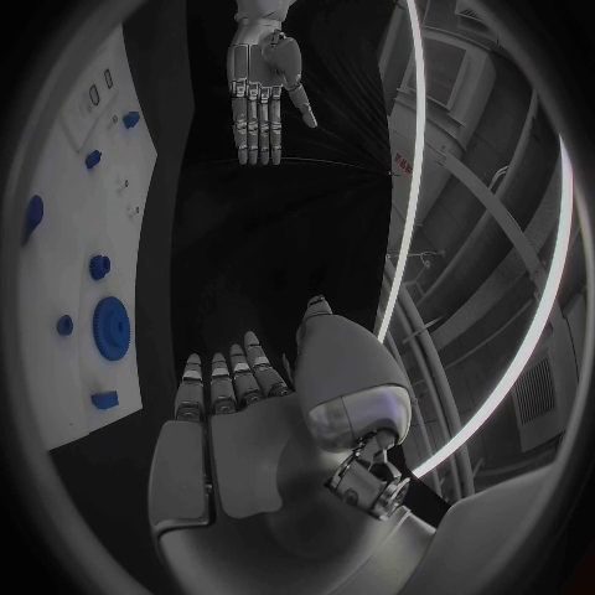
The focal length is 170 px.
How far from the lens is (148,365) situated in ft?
0.710

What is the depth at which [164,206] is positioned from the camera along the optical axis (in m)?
0.289

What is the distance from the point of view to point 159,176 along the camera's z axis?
250mm

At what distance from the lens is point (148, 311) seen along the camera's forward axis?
0.757 feet

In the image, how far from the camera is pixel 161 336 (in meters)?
0.273

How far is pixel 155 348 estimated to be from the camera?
0.245 m

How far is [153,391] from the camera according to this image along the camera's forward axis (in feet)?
0.724

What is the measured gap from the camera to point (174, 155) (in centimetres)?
30.6

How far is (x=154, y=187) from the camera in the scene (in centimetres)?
23.7
